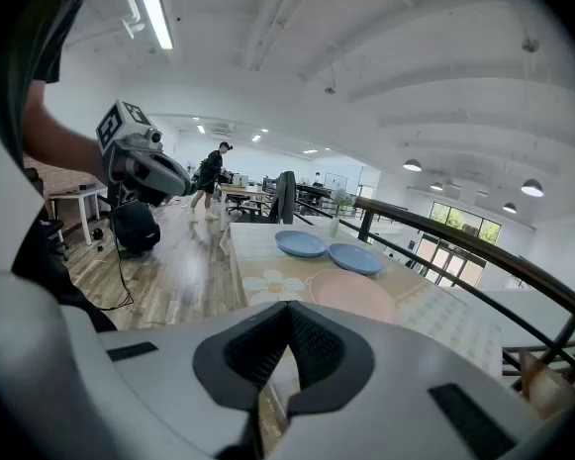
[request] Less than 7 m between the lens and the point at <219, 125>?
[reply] yes
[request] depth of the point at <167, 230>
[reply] Estimated at 2192 mm.
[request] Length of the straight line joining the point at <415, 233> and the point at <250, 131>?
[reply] That's roughly 7240 mm.
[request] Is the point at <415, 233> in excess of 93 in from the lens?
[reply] yes
